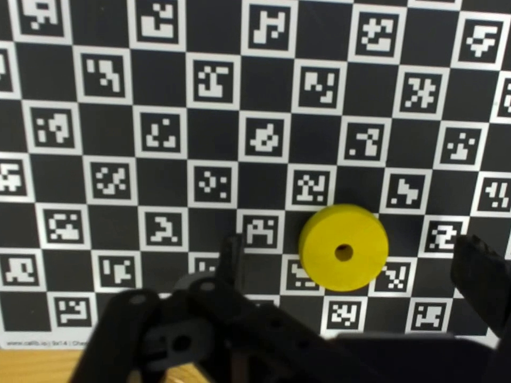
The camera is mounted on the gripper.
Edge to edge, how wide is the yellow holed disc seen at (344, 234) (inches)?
around 1.4 in
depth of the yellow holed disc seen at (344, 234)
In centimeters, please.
around 15.6 cm
